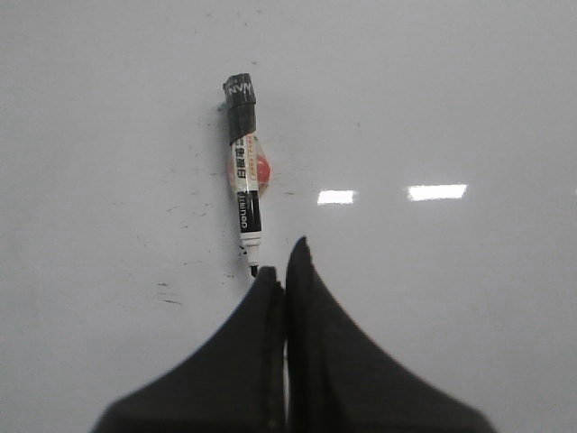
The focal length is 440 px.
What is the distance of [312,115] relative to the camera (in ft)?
1.122

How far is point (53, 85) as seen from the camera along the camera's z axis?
35.3 centimetres

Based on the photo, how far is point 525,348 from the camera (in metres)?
0.318

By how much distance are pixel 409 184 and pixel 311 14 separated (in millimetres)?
154

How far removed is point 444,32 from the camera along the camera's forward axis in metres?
0.344

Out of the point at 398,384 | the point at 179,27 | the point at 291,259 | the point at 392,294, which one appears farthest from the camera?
the point at 179,27

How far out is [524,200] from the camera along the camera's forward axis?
328 millimetres

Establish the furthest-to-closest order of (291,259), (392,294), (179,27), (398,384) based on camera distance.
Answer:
(179,27) > (392,294) > (291,259) > (398,384)

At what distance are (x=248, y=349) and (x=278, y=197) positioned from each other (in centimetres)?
26.1

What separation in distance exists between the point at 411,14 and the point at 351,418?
0.347 metres

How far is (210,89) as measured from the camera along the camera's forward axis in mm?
347

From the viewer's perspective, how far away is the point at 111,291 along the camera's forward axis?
1.100 feet

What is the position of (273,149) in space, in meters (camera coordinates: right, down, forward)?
(-0.012, -0.036, 0.341)

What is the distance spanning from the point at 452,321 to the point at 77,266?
0.281 metres

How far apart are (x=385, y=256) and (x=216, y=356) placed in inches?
10.53

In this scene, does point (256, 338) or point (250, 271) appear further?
point (250, 271)

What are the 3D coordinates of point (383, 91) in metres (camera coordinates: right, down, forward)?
(0.073, -0.081, 0.341)

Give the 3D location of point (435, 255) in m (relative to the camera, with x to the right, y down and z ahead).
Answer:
(0.108, 0.044, 0.327)

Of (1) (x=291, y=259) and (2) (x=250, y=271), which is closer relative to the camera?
(1) (x=291, y=259)

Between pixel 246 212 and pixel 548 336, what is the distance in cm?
23.3

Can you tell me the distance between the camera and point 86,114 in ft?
1.147

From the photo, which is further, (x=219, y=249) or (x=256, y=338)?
(x=219, y=249)

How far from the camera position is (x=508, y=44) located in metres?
0.341
